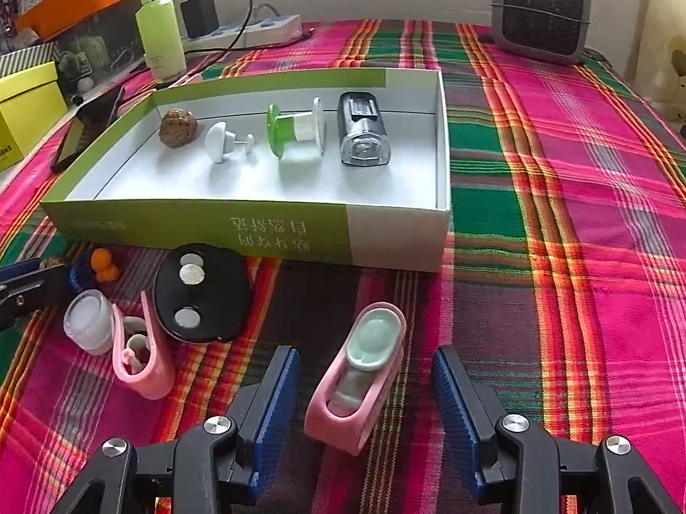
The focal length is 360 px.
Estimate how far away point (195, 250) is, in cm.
14.4
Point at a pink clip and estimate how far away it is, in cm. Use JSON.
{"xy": [343, 430], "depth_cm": 9.7}
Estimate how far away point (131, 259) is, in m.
0.17
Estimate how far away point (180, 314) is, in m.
0.13
